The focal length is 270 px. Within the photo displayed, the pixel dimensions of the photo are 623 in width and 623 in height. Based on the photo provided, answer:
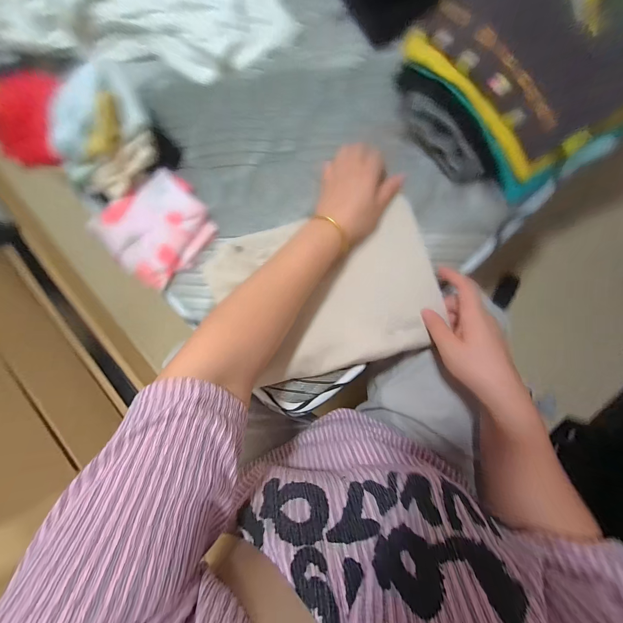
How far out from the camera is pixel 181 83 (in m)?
0.448

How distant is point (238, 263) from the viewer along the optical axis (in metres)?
0.394

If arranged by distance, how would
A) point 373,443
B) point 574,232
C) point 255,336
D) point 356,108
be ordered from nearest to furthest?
point 255,336, point 373,443, point 356,108, point 574,232

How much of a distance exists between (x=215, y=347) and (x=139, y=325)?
4.275ft

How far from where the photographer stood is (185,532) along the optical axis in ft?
0.577

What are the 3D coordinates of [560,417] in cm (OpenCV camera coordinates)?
(75.6, 32.2, 80.7)

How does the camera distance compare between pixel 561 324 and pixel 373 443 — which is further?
pixel 561 324

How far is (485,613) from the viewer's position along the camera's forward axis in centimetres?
16.6

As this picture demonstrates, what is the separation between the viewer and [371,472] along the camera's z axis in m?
0.284

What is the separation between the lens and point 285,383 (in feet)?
1.311

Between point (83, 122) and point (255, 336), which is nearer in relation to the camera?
point (255, 336)

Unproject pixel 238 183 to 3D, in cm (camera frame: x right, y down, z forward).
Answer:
(-12.2, -21.2, 43.9)

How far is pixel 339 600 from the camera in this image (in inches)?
6.80

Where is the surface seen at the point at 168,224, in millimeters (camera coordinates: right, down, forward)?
(-222, -135, 413)

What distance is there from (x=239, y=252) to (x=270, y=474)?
0.967 ft

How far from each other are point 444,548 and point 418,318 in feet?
0.783

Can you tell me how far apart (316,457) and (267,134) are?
0.510 m

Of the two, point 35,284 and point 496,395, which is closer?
point 496,395

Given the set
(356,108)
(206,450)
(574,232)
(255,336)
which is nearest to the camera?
(206,450)

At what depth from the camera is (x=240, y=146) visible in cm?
44.7

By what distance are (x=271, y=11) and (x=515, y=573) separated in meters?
0.780

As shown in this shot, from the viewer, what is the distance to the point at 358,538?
0.702 feet

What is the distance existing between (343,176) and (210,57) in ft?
1.114
